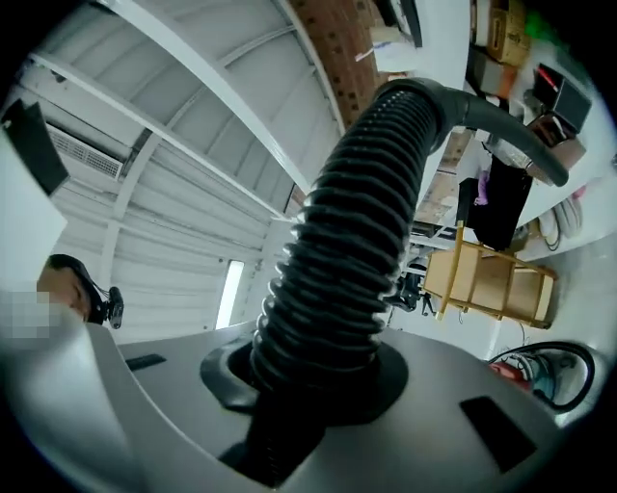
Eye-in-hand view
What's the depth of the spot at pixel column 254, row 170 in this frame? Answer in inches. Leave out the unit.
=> 33.4
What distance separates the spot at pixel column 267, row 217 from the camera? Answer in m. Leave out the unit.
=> 2.511
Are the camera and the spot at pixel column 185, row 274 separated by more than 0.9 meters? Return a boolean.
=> True
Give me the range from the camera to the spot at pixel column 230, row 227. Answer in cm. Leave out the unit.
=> 190.9
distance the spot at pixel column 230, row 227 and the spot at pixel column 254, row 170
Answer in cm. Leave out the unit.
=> 130.0
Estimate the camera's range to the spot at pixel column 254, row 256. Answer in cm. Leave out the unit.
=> 241.1
